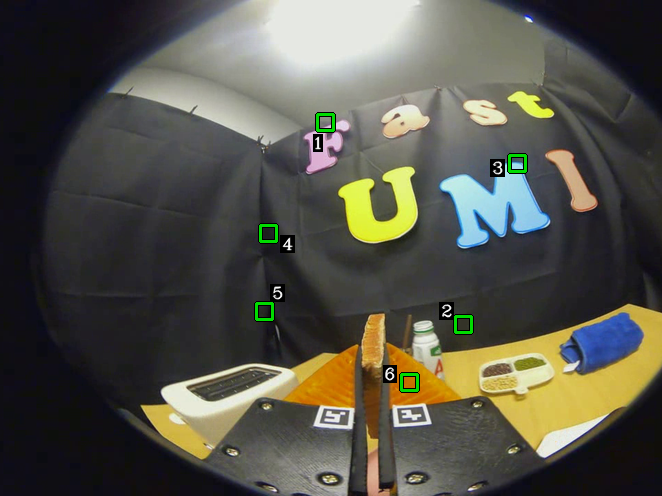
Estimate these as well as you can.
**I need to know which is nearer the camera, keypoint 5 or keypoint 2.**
keypoint 2

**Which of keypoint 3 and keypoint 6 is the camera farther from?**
keypoint 3

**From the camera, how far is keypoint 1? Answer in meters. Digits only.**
0.94

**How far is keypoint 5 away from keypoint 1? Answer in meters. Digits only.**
1.05

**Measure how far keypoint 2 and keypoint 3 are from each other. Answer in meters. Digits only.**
0.66

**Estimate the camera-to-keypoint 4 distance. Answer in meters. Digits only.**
0.94

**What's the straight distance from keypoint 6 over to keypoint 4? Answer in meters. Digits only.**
0.92

